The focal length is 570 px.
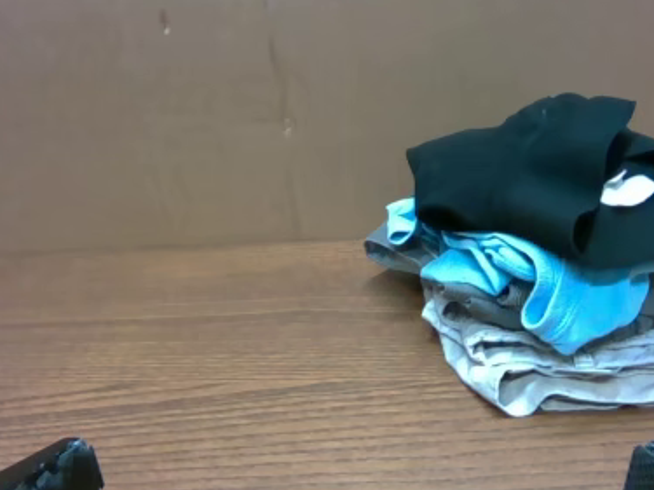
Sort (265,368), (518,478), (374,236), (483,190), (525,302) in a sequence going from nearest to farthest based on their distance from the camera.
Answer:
1. (518,478)
2. (525,302)
3. (483,190)
4. (265,368)
5. (374,236)

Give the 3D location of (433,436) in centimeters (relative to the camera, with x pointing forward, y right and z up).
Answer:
(34.4, 6.6, -11.9)

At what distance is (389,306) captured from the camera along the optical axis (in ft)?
1.624

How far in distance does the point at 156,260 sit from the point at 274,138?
0.189m

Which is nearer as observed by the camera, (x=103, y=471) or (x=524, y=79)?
(x=103, y=471)

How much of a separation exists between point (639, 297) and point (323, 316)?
249mm

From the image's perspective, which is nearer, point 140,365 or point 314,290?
point 140,365

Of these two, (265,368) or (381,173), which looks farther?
(381,173)

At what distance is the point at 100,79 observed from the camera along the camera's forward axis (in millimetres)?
586

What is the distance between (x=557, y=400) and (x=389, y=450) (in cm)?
11.3

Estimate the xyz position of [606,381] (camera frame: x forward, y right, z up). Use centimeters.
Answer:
(34.9, 17.9, -8.7)

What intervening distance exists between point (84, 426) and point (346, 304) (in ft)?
0.746

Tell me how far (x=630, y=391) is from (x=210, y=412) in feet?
0.905

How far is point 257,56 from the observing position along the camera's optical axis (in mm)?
559

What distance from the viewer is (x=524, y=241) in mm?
346

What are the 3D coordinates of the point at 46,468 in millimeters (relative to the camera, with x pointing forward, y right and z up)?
(82, -40, -32)

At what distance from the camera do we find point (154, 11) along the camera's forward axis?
550 mm

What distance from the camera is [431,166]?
417 mm

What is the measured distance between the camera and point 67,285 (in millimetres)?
601

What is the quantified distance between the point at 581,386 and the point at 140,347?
0.341 meters

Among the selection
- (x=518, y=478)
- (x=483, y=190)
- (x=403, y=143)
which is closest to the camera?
(x=518, y=478)

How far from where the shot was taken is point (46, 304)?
1.862 ft

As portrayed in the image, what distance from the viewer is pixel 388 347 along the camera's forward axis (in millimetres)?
437
